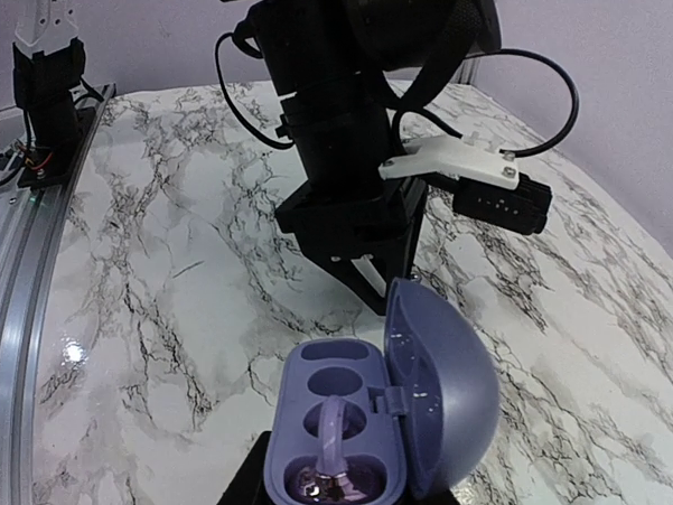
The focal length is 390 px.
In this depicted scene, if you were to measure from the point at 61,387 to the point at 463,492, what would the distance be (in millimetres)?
260

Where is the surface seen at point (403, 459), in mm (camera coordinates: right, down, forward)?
(13, 38, 64)

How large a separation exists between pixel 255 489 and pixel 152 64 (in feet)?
2.31

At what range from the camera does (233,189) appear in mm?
368

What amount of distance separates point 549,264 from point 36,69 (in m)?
0.57

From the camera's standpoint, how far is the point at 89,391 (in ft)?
0.66

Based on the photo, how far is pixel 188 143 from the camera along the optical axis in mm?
426

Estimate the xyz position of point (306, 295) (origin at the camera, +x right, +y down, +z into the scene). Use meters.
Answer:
(-0.022, 0.032, 0.286)

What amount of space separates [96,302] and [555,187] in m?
0.54

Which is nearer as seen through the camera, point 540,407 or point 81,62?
point 540,407

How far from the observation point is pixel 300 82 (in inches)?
7.27

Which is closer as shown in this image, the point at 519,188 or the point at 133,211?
the point at 519,188

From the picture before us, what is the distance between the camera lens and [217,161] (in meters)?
0.40

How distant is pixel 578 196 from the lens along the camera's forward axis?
0.46 m

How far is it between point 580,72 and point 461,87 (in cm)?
25.7

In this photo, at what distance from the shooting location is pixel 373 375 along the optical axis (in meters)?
0.09

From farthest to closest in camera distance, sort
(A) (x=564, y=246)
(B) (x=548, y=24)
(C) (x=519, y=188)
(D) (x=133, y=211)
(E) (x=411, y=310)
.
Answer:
(B) (x=548, y=24)
(A) (x=564, y=246)
(D) (x=133, y=211)
(C) (x=519, y=188)
(E) (x=411, y=310)

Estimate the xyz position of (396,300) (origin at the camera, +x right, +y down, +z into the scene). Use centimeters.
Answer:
(1.4, 1.1, 8.9)

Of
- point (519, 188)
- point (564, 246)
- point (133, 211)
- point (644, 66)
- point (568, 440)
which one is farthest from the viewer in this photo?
point (644, 66)

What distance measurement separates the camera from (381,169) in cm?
19.9

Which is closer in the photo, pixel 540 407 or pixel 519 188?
pixel 519 188

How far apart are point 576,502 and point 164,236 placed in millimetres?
375

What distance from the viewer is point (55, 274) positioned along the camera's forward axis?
0.857 feet
